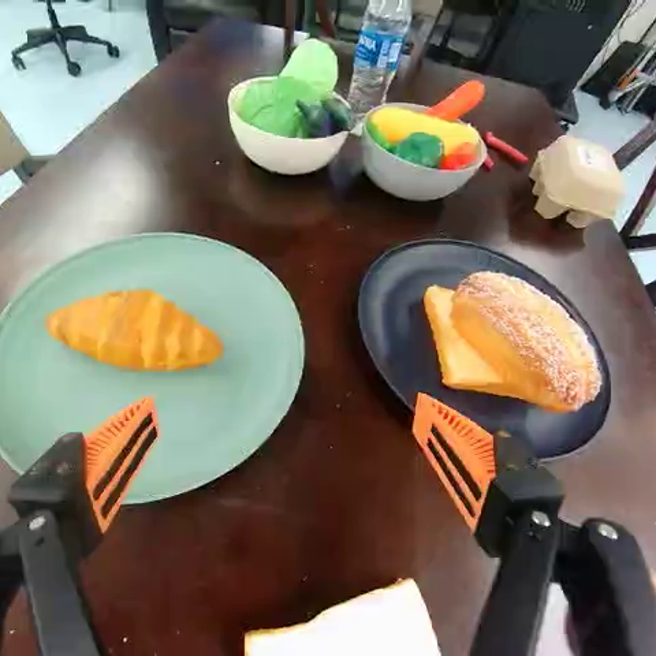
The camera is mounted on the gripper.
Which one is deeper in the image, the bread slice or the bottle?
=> the bottle
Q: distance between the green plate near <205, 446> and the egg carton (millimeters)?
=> about 571 millimeters
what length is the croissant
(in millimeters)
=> about 132 millimeters
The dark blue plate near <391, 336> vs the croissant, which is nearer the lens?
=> the croissant
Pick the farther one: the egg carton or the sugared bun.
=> the egg carton
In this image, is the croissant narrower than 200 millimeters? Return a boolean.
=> true
